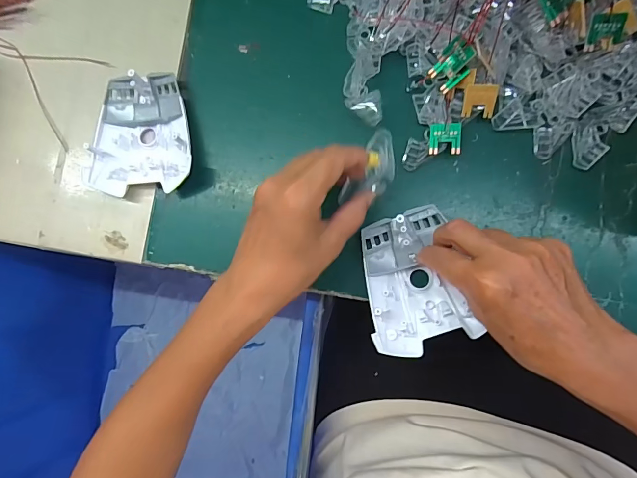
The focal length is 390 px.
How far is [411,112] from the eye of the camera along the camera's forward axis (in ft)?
1.099

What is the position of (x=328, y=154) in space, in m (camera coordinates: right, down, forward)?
(0.007, -0.056, 0.258)

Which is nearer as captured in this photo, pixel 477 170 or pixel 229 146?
pixel 477 170

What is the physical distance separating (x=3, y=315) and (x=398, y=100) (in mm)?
599

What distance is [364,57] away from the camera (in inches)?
13.26

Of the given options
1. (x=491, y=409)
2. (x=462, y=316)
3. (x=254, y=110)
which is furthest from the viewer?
(x=491, y=409)

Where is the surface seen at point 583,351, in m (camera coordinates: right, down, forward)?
(0.156, 0.066, 0.229)

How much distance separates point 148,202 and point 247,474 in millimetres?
595

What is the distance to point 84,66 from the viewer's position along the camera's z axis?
38.2 centimetres

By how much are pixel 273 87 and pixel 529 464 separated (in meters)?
0.411

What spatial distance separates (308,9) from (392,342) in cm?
30.7

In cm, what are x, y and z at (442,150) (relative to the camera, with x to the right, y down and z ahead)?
(10.5, -7.5, 32.8)

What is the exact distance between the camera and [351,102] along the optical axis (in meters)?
0.335

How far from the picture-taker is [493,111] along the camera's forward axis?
324mm

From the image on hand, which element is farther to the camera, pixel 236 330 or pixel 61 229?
pixel 61 229

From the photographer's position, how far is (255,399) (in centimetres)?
73.5

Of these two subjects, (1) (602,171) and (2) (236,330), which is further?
(1) (602,171)

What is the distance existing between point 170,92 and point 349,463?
407mm

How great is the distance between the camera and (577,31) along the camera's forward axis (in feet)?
0.971

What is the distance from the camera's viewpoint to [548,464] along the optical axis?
0.355m

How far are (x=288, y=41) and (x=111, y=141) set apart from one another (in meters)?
0.189

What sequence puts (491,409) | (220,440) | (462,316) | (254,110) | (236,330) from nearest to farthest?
(236,330), (462,316), (254,110), (491,409), (220,440)

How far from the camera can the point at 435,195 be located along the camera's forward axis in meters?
0.336
